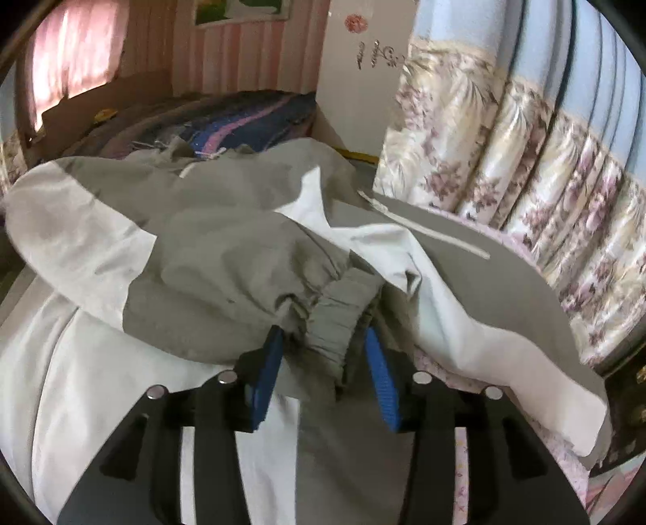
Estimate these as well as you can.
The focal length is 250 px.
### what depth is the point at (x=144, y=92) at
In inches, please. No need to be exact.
It's 74 inches away.

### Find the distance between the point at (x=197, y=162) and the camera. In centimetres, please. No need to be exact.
That's 31 centimetres.

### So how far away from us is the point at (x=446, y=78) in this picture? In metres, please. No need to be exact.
That's 0.22 metres.

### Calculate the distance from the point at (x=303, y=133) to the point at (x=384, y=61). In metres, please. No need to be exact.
1.09 metres

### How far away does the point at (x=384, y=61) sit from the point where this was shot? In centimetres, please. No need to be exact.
Roughly 160 centimetres.

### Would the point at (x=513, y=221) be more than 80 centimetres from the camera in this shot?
nope

